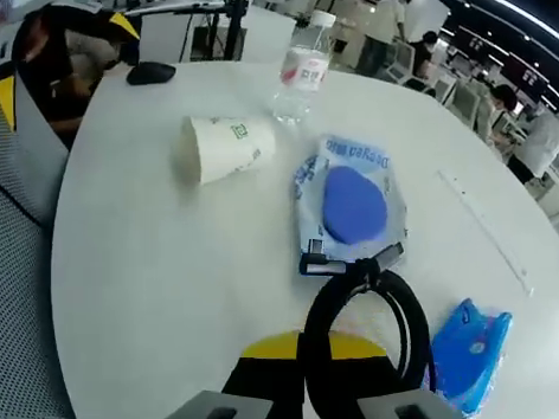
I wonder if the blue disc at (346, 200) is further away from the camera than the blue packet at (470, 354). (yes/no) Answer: yes
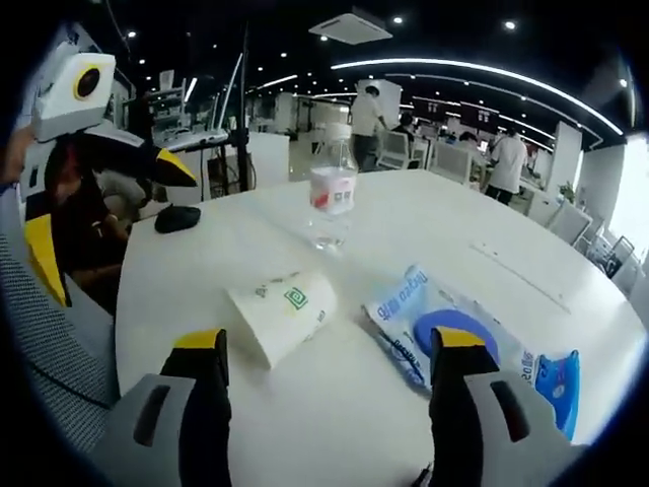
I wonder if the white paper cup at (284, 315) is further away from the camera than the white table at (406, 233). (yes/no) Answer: no
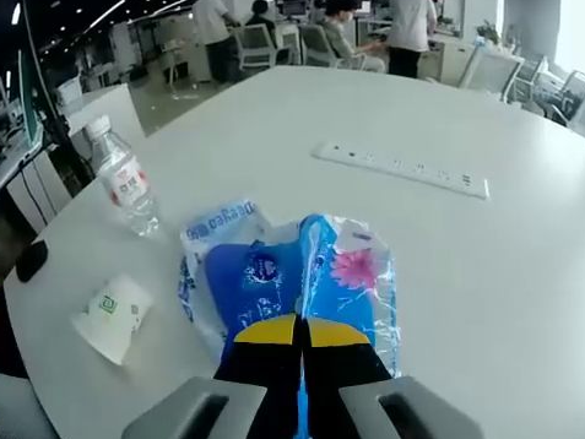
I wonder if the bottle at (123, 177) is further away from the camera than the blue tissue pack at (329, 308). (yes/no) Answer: yes
